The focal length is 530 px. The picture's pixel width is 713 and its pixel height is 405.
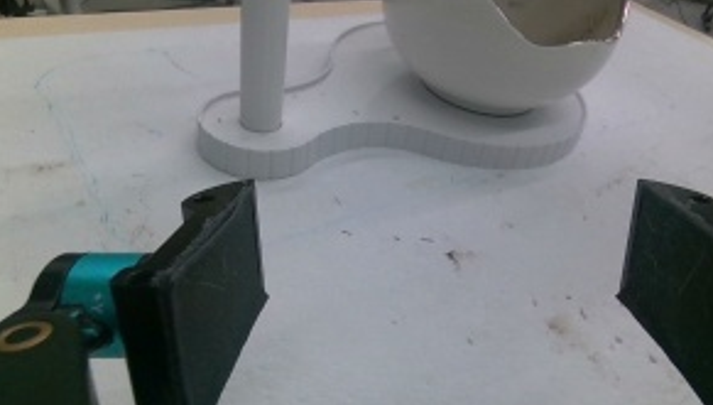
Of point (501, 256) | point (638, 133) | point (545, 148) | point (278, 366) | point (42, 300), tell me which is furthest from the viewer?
point (638, 133)

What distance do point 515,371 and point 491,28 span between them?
0.515 ft

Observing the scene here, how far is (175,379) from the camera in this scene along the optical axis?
0.244 ft

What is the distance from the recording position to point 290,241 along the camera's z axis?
22.3 cm

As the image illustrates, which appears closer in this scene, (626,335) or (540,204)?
(626,335)

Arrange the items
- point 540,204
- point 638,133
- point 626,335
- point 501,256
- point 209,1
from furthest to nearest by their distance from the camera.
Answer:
point 209,1
point 638,133
point 540,204
point 501,256
point 626,335

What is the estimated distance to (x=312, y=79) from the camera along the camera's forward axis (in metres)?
0.305

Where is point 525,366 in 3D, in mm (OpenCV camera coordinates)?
(62, 60, 190)

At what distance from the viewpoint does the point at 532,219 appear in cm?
25.9

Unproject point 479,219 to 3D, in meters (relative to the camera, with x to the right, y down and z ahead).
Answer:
(0.059, 0.008, 0.253)

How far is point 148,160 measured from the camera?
251 millimetres

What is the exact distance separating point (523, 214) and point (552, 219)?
0.052ft

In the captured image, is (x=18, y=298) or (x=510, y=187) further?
(x=510, y=187)

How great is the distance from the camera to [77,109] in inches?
10.81

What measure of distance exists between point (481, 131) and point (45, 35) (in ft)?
0.860

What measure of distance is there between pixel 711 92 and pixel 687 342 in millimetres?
457

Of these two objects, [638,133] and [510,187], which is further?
[638,133]

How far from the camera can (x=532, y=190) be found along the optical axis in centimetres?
27.9

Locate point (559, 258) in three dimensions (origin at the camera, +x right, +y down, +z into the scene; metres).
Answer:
(0.094, 0.026, 0.239)

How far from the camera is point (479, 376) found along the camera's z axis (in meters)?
0.184

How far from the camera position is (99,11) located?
183.0cm

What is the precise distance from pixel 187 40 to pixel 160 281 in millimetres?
313

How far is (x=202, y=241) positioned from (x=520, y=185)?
0.748ft
